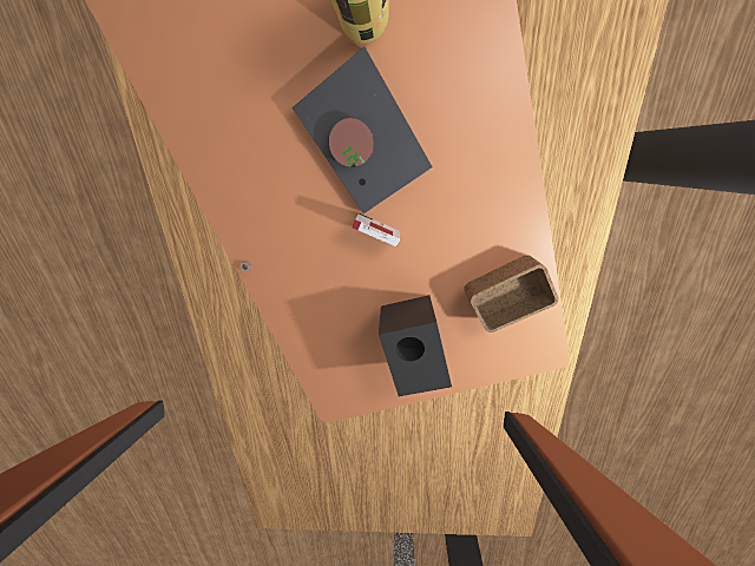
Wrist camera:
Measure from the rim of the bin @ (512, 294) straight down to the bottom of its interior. 3.7cm.
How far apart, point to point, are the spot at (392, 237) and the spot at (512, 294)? 20.1cm.
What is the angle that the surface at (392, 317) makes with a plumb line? 0°.
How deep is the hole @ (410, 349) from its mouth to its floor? 2.9cm.
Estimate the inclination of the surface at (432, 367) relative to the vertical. 90°.
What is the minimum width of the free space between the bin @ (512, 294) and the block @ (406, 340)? 5.0cm.
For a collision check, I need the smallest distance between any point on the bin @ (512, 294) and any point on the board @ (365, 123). 16.4cm.
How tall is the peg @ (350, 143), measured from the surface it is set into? 1.2cm.
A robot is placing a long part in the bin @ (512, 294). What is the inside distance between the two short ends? 9.3cm.
